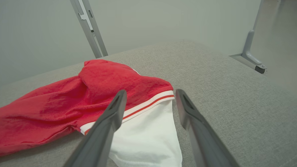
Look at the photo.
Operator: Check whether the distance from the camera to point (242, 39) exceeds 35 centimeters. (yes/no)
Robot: Yes
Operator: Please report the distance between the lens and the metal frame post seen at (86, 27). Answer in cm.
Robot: Roughly 66.7 centimeters
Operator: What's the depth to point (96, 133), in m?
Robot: Roughly 0.068 meters
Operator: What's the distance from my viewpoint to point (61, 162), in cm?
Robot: Roughly 17.4 centimeters
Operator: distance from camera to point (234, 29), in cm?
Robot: Roughly 79.1 centimeters
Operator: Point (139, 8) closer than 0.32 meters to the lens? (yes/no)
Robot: No
